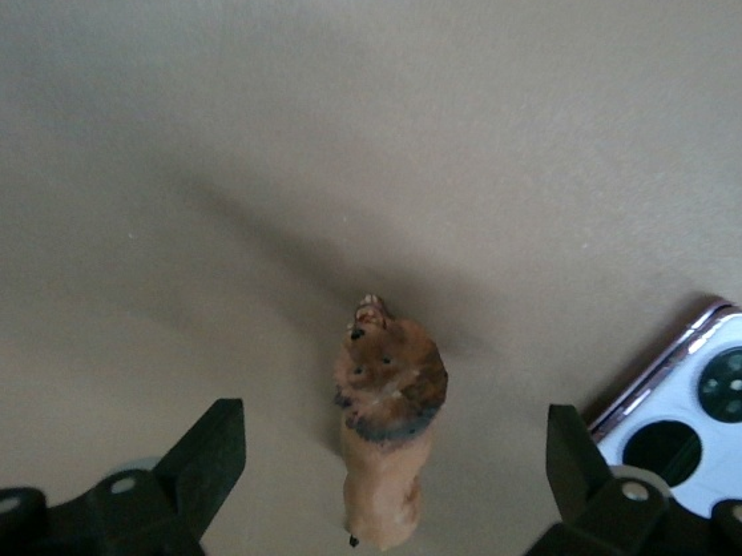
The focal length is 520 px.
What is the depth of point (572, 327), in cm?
20.2
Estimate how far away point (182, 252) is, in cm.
19.5
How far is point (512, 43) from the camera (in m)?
0.180
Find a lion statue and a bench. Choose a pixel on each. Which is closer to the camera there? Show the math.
Lion statue: pixel (387, 428), depth ~ 15.1 cm
Bench: pixel (426, 77), depth ~ 18.2 cm
Compare the depths: 15.1 < 18.2
Closer: lion statue
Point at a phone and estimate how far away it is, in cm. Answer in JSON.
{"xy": [725, 403], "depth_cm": 19.4}
